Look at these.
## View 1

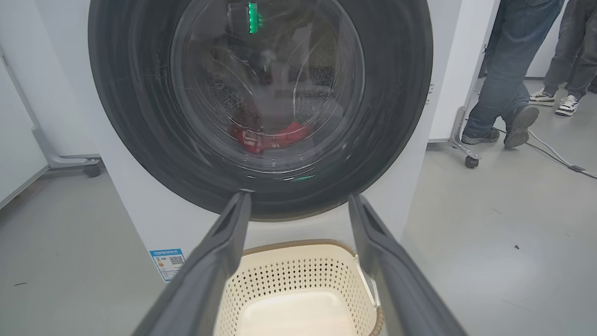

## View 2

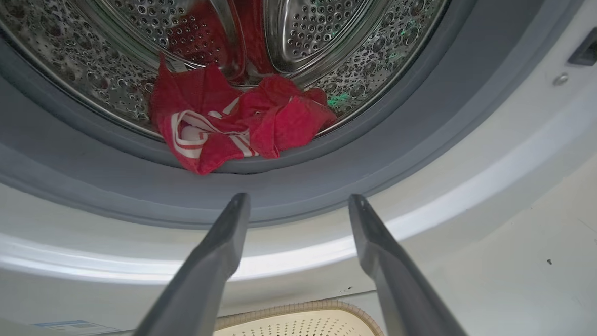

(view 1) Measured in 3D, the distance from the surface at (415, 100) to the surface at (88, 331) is 79cm.
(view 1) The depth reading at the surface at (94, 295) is 58cm.
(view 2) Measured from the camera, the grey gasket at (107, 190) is 16cm away.
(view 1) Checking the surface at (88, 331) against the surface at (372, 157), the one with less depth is the surface at (372, 157).
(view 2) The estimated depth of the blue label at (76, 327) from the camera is 23cm.
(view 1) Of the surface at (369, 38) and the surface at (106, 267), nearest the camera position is the surface at (369, 38).
